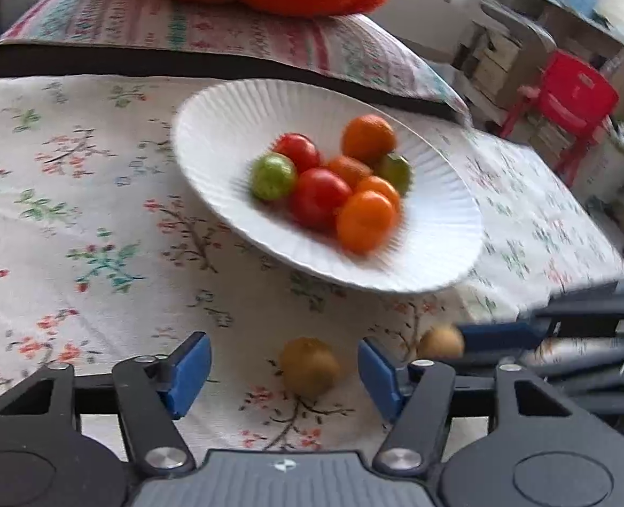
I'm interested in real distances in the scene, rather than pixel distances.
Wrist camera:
distance from the point at 336,252 to the point at 236,193 is roughly 6.5cm
In camera coordinates, the point at 444,5 has a depth of 187.3cm.
Along the optical axis, the point at 103,423 is offset behind the point at 438,382 by 4.4cm.
The estimated depth of the point at 336,252 from the camera is 21.9cm.
